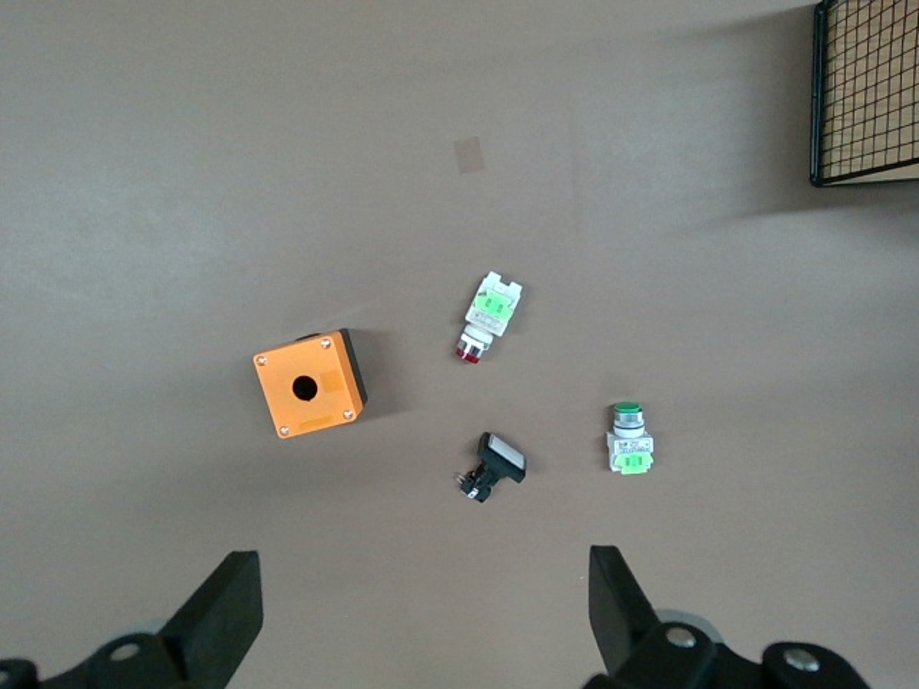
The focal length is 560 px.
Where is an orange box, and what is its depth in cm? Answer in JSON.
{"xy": [310, 379], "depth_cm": 48.9}
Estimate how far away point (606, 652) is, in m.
0.130
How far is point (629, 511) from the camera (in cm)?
56.5
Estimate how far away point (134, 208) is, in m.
0.511
